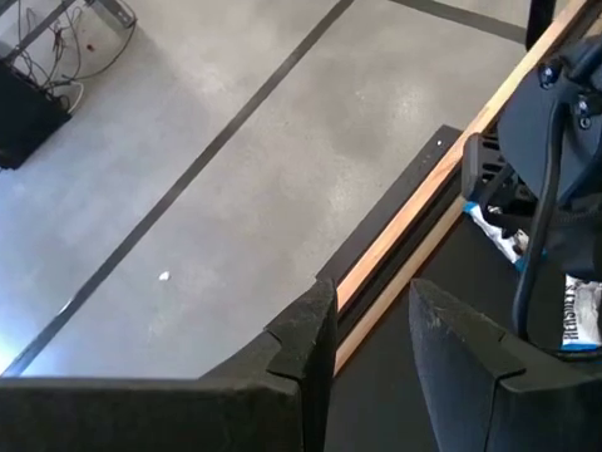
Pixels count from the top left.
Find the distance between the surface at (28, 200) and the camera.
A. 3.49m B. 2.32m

B

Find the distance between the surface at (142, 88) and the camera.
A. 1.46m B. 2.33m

B

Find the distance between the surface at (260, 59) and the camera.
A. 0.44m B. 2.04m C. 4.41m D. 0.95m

B

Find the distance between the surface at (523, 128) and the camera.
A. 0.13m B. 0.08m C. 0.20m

C

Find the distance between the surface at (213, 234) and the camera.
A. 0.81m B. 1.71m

B

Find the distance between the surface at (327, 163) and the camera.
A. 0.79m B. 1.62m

B

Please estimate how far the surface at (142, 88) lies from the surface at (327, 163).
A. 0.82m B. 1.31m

B

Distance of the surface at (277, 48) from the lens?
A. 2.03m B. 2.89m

A

